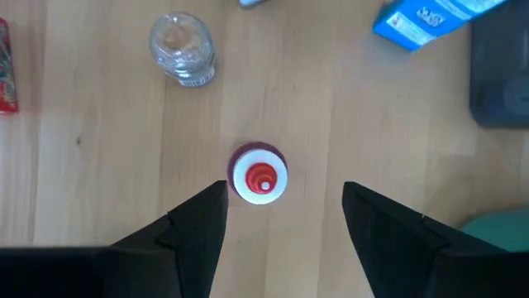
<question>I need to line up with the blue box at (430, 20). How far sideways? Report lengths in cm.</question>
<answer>10.5 cm to the right.</answer>
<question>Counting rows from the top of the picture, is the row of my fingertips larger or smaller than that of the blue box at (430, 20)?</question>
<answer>Larger.</answer>
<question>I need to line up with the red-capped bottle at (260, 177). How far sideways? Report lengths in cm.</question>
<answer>1.2 cm to the left.</answer>
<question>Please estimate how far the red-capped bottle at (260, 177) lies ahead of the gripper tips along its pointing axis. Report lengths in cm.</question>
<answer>About 2.1 cm.</answer>
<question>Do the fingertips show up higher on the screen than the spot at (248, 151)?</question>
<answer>No.</answer>
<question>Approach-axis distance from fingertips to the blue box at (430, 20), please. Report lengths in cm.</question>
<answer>About 11.0 cm.</answer>
